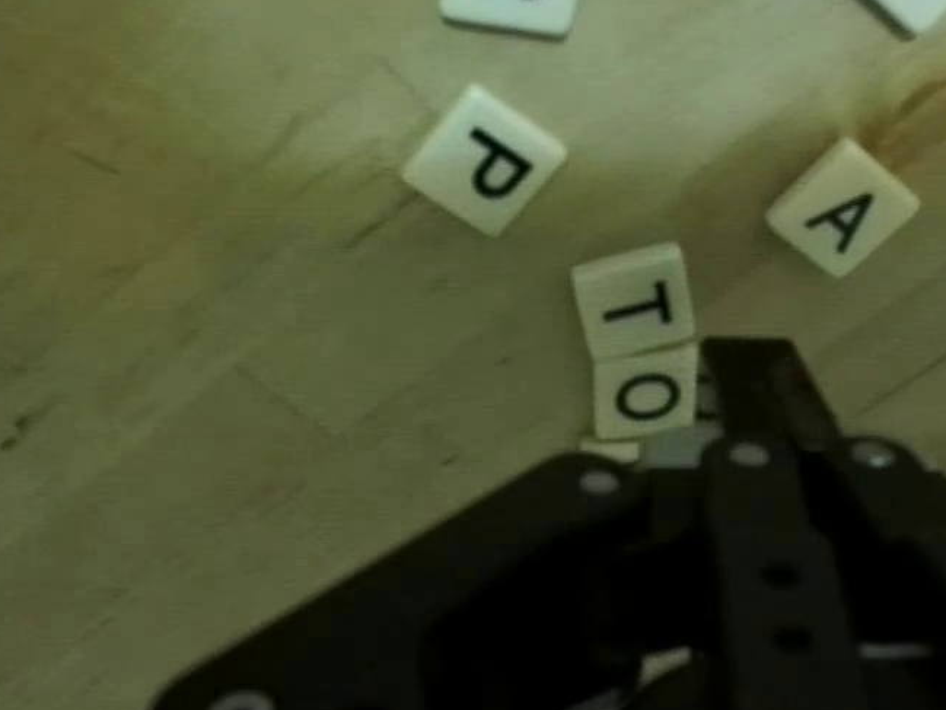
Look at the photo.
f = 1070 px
### Which way should a wrist camera swing, left or right, to re-center its view from the small square off-white letter tile @ (841, 209) to the partly hidden tile @ (634, 303)?
Left

### Split the photo with one vertical cut so the partly hidden tile @ (634, 303) and the small square off-white letter tile @ (841, 209) land in different parts: is the small square off-white letter tile @ (841, 209) in the right or left part?
Right

